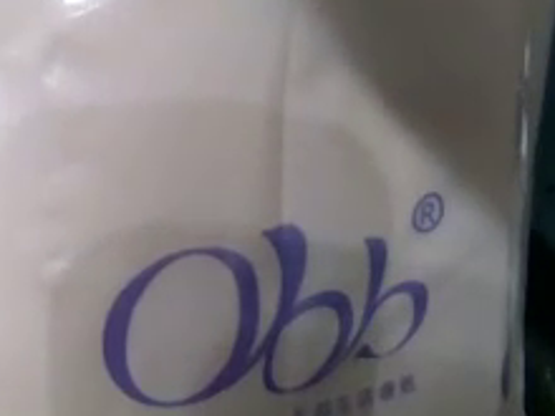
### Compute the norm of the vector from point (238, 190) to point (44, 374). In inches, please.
0.9 in.

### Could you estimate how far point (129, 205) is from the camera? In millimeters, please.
65 mm.

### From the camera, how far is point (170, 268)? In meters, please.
0.067 m.

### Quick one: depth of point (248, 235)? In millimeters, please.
68 mm.

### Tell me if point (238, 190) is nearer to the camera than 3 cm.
No.

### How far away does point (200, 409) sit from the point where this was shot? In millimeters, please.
72 mm.

